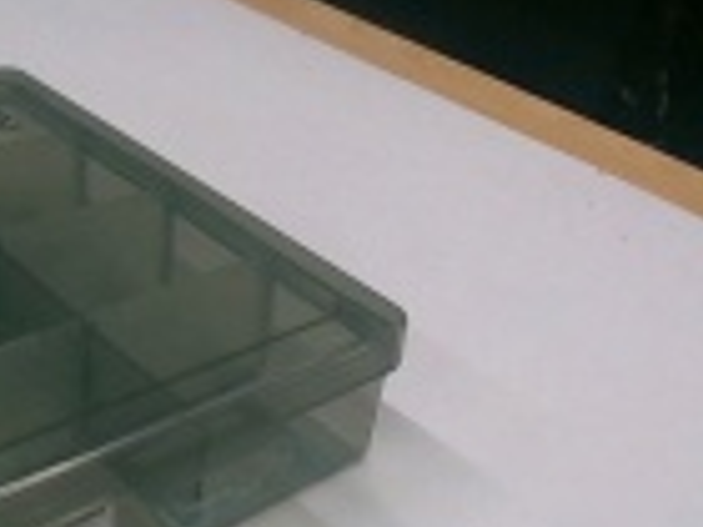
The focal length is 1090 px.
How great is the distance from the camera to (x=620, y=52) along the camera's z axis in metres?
1.696

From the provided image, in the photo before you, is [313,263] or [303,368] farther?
[313,263]

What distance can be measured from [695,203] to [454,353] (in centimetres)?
23.4

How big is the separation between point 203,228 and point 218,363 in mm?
85

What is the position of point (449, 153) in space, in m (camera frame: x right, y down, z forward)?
(0.044, -0.049, 0.497)

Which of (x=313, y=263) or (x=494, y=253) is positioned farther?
(x=494, y=253)

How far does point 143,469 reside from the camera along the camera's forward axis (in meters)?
0.230

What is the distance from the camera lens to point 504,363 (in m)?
0.353

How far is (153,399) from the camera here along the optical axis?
0.237 metres

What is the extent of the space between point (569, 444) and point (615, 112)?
5.078ft

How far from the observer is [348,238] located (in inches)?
16.23

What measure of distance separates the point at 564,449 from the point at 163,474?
0.133 m

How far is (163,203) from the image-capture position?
337 millimetres

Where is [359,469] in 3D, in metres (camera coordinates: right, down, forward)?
(0.002, 0.057, 0.297)

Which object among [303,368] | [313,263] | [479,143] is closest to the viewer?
[303,368]

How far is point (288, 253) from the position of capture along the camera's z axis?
311 millimetres

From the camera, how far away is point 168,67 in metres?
0.538

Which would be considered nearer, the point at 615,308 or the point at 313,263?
the point at 313,263

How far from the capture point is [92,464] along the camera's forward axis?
0.218m

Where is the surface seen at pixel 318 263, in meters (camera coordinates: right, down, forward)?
(-0.009, 0.000, 0.308)

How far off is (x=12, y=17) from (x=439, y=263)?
0.971ft

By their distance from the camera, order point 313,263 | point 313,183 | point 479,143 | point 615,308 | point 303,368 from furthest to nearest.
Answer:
point 479,143
point 313,183
point 615,308
point 313,263
point 303,368
